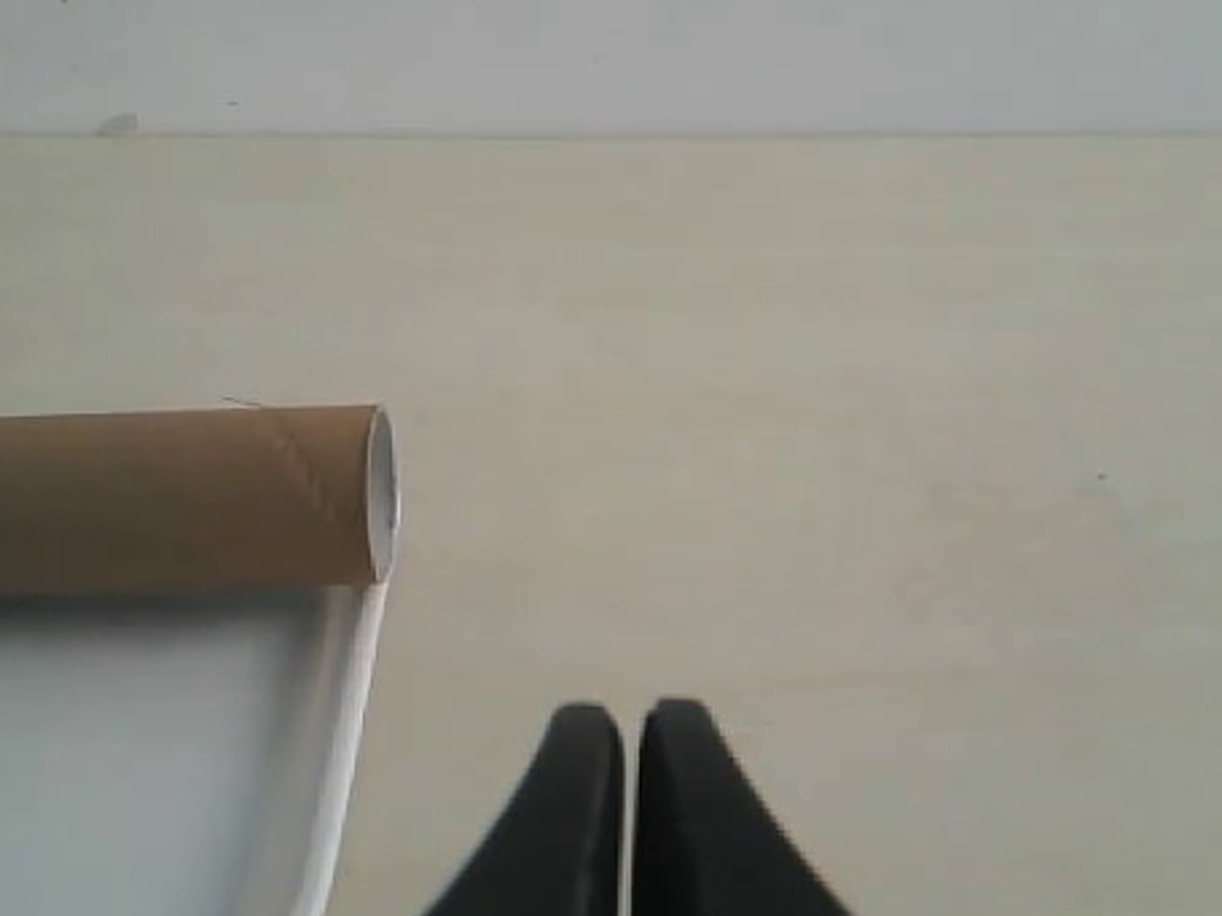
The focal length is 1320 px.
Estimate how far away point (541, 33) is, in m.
0.63
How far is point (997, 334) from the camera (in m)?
0.52
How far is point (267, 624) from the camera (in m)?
0.38
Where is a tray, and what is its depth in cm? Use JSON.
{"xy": [65, 809], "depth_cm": 32.8}
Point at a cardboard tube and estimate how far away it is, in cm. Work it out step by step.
Position in the image: (178, 500)
Endpoints: (87, 417), (94, 592)
Apparent size = √((94 − 87)² + (592 − 417)²) = 175 px
Actual size ≈ 4.6 cm
Depth = focal length × actual size ÷ apparent size = 1320 × 4.6 ÷ 175 = 34.7 cm
